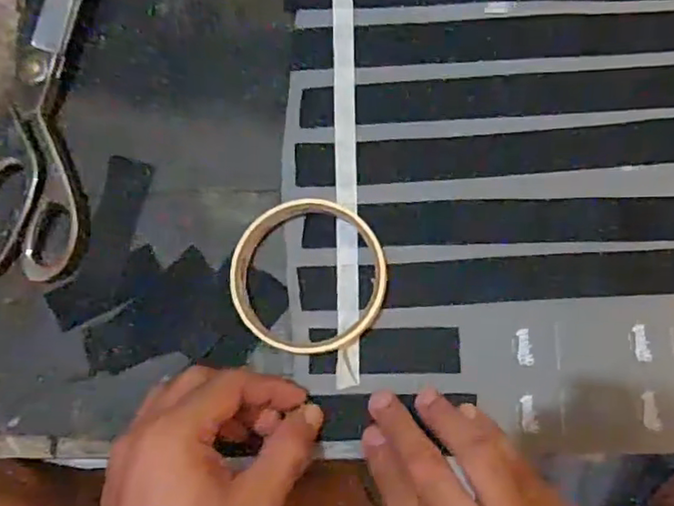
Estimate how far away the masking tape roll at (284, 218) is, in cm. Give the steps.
Edges: (228, 278), (388, 277)
True size ≈ 8.9 cm
Apparent size = √((388 − 228)² + (278 − 277)²) = 160 px
Focal length ≈ 620 px
Distance = focal length × true size ÷ apparent size = 620 × 8.9 ÷ 160 = 34.5 cm
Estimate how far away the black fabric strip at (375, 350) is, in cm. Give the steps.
Edges: (310, 360), (460, 360)
True size ≈ 8.4 cm
Apparent size = 460 − 310 = 150 px
Distance = focal length × true size ÷ apparent size = 620 × 8.4 ÷ 150 = 34.7 cm
